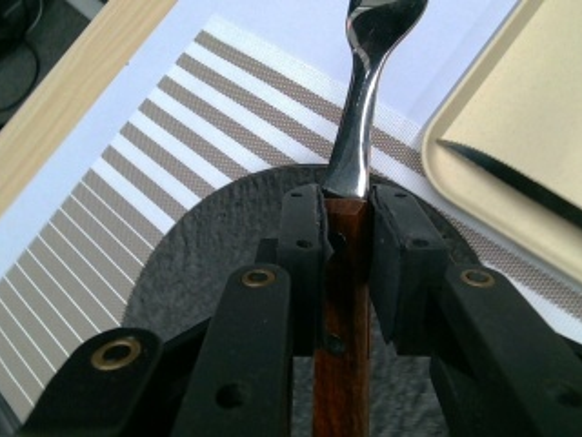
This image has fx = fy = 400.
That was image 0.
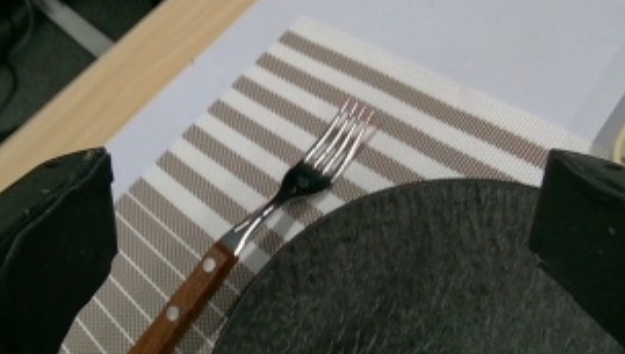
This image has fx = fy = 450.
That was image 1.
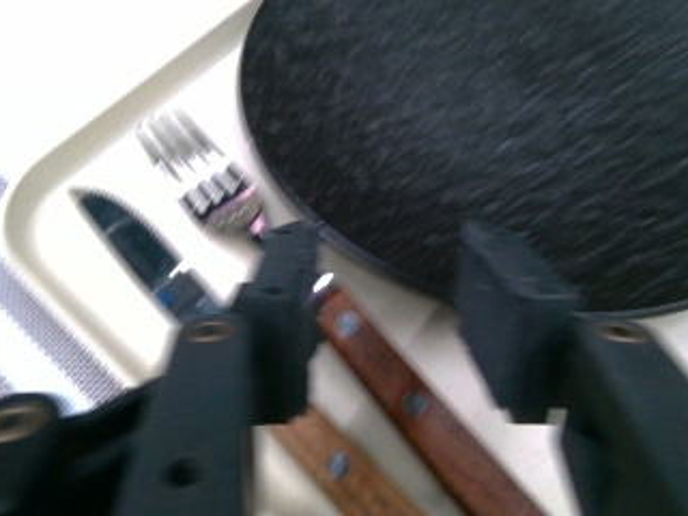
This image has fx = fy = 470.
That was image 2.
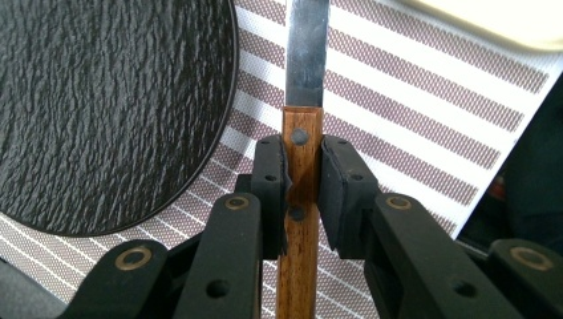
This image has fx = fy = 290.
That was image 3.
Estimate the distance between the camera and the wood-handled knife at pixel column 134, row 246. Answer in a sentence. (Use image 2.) The estimated depth of the wood-handled knife at pixel column 134, row 246 from the camera is 162 millimetres.
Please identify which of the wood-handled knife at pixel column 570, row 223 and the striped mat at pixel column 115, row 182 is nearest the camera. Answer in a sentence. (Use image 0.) Weighing the wood-handled knife at pixel column 570, row 223 against the striped mat at pixel column 115, row 182 for camera distance, the nearer is the wood-handled knife.
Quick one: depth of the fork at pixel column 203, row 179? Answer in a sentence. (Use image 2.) The fork at pixel column 203, row 179 appears at a camera distance of 179 millimetres.
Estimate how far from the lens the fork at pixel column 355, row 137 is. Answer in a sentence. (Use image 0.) From where the picture was taken, the fork at pixel column 355, row 137 is about 104 millimetres away.
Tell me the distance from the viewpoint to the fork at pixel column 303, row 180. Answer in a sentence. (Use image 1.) The fork at pixel column 303, row 180 appears at a camera distance of 235 millimetres.
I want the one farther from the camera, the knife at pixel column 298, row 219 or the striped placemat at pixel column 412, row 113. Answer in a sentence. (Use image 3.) Comparing how far the knife at pixel column 298, row 219 and the striped placemat at pixel column 412, row 113 are from the camera, the farther is the striped placemat.
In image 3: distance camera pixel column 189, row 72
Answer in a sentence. Seen from the camera, pixel column 189, row 72 lies at a depth of 167 millimetres.
